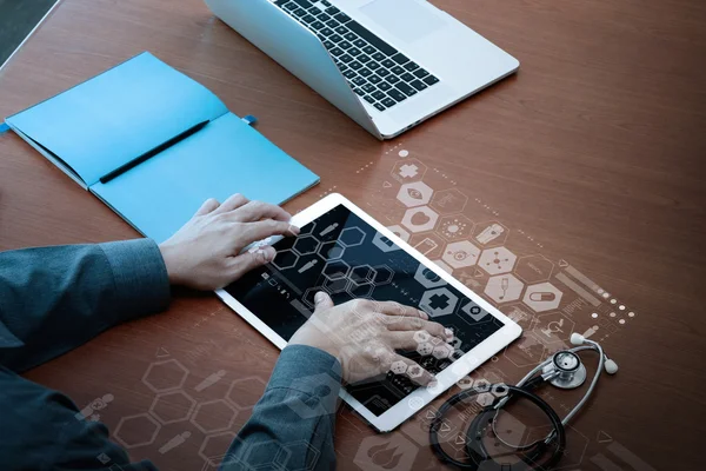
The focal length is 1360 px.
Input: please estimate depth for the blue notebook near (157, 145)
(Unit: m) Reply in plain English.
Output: Its depth is about 1.59 m.
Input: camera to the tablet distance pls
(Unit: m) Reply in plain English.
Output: It's roughly 1.47 m from the lens.
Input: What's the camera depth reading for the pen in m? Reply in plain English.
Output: Somewhere near 1.59 m.
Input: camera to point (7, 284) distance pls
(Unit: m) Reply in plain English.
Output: Its depth is about 1.41 m.
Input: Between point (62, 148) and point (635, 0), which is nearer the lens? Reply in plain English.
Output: Point (62, 148), by the look of it.
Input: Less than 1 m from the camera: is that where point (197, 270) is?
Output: No
